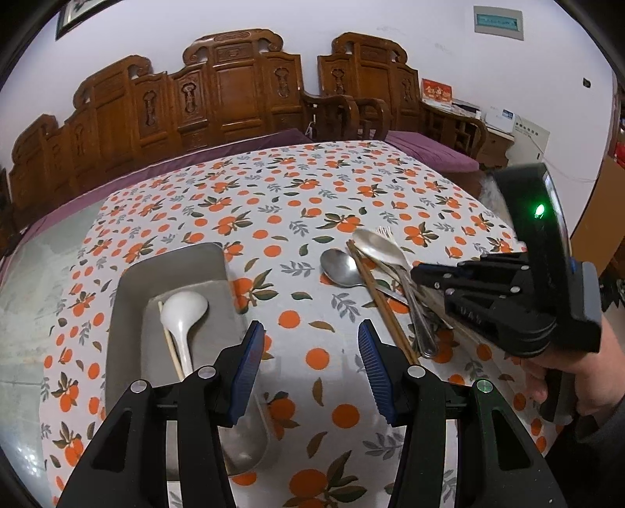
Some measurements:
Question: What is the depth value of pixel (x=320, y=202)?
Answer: 38.2 centimeters

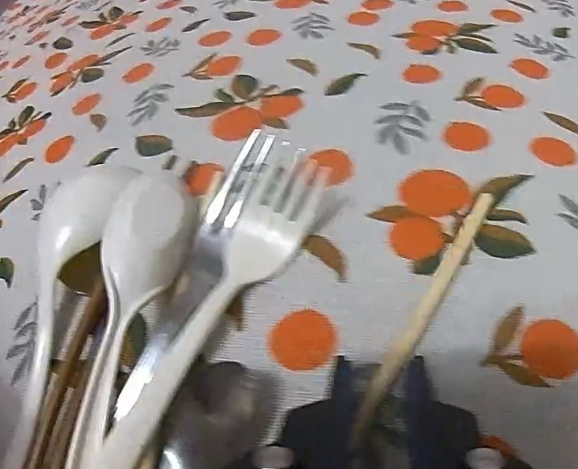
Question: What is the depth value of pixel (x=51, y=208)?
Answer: 17.3 centimeters

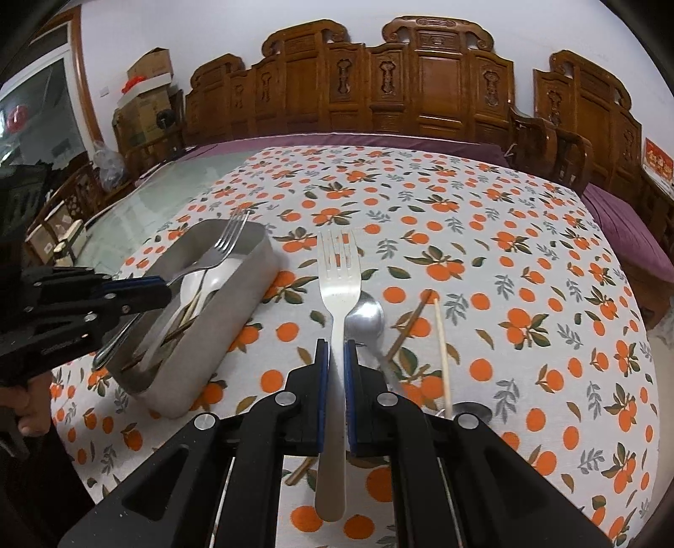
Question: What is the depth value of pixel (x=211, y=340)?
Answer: 19.5 centimeters

